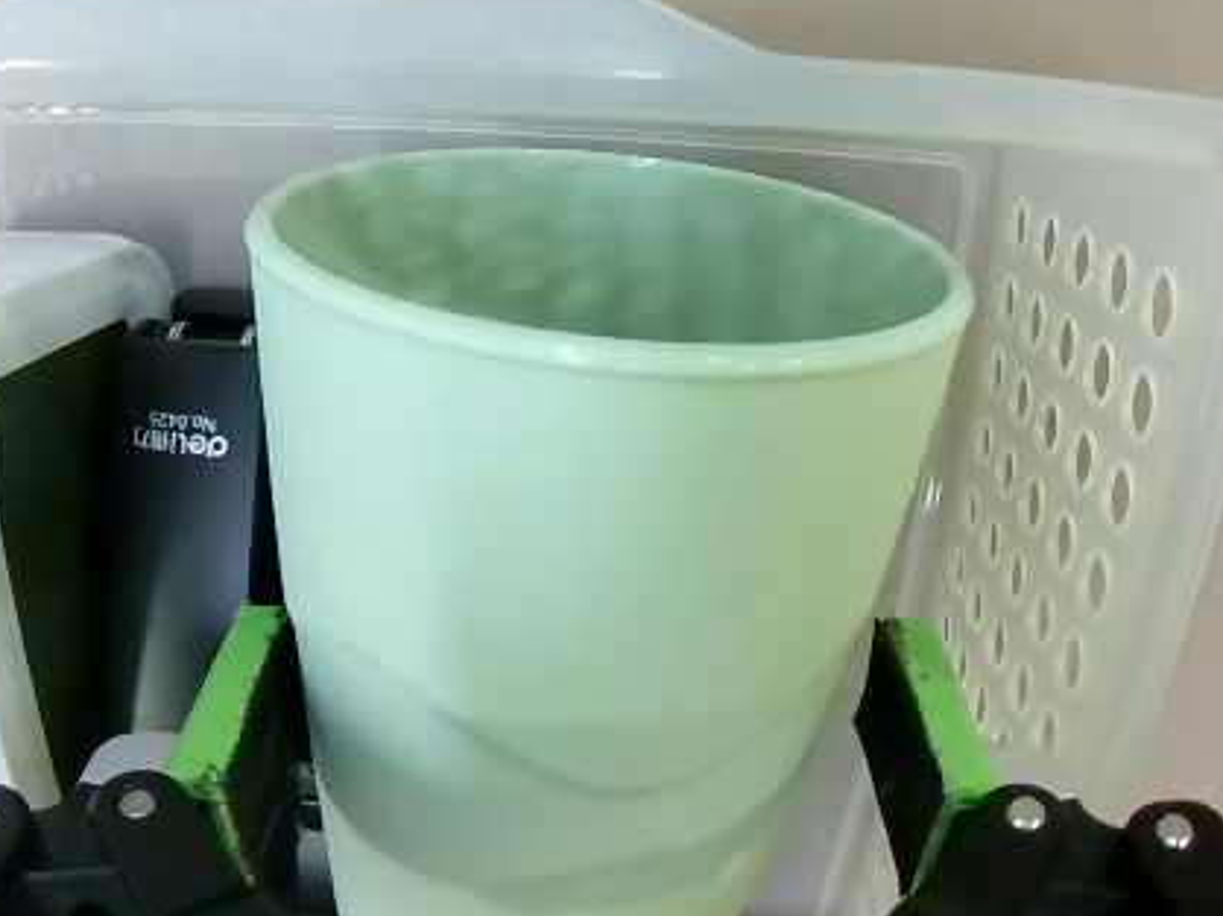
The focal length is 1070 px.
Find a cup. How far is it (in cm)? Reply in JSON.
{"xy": [610, 469], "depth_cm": 8.5}
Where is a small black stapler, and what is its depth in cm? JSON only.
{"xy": [185, 469], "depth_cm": 14.8}
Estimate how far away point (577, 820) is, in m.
0.109
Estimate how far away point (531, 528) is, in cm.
8.9
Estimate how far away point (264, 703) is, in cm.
11.4
